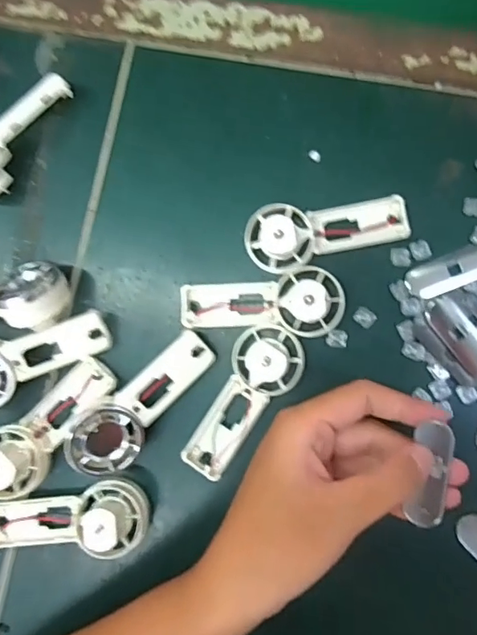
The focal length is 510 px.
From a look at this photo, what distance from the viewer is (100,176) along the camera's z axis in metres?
0.324

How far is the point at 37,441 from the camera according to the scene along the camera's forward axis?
0.314 meters

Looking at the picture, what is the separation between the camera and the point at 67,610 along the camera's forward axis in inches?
12.94

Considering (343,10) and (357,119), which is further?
(343,10)

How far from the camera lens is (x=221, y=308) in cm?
31.0

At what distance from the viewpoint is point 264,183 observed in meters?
0.309

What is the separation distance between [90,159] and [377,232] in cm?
18.6

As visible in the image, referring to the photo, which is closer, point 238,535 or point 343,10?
point 238,535

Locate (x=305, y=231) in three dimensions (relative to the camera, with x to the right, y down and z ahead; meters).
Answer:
(0.039, -0.050, 0.289)

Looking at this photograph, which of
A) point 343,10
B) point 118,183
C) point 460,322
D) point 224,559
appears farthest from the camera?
point 343,10

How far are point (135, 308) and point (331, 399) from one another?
0.135 metres

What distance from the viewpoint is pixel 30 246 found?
0.327 meters

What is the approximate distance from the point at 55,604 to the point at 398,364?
24.7 cm

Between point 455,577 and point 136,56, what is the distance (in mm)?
380

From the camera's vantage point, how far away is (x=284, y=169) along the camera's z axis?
0.309 meters

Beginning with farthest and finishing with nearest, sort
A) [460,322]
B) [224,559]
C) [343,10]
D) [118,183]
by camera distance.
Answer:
[343,10], [118,183], [460,322], [224,559]

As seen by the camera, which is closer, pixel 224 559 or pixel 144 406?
pixel 224 559

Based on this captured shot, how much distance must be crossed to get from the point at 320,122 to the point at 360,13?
28.4 cm

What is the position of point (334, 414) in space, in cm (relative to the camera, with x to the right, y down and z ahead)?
(4.7, 4.6, 25.2)

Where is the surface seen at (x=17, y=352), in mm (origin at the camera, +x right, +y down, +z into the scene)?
(-126, 18, 302)

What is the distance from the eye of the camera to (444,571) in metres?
0.321

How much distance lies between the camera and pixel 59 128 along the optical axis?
325 mm

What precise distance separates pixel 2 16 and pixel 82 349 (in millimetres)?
231
